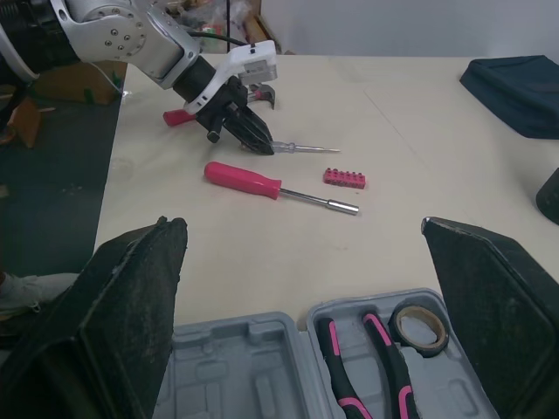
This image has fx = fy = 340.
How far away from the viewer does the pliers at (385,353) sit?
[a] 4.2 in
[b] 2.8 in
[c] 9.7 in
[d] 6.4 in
[c]
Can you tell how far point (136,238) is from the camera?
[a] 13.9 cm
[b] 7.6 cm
[b]
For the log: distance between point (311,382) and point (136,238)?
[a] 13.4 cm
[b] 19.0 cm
[b]
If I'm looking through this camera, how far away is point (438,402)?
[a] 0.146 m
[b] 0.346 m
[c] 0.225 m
[c]
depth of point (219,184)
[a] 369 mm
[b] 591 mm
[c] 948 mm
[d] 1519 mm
[a]
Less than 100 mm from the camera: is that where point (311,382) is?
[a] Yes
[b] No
[b]
